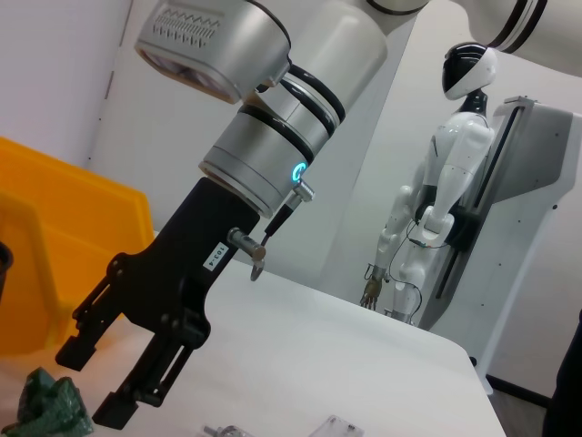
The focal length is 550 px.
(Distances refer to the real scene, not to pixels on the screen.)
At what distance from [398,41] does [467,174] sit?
1198 mm

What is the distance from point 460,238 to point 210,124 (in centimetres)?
141.7

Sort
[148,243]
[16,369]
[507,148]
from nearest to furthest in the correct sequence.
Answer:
[16,369]
[148,243]
[507,148]

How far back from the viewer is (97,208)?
1.599 ft

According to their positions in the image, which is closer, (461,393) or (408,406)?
(408,406)

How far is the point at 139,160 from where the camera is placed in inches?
33.42

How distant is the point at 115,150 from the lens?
851 millimetres

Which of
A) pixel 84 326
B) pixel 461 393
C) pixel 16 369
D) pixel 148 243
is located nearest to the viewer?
pixel 84 326

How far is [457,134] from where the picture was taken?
1.936 metres

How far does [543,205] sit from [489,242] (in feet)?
0.713

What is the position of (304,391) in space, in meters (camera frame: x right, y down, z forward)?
(0.017, 0.153, 0.498)

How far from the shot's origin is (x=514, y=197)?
196.1cm

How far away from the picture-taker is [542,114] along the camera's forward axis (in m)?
1.920

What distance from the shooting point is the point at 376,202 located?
8.826 ft

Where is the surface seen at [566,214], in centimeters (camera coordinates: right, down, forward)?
(137.6, -3.0, 273.7)

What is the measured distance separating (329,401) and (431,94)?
230.3 cm

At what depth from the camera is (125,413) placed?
304mm

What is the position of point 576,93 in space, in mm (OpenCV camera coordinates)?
(1311, -573, 2518)

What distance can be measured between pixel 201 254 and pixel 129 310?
0.051 m

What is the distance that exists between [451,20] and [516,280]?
1251 millimetres

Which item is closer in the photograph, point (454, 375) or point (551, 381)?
point (454, 375)

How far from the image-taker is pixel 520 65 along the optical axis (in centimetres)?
251.7
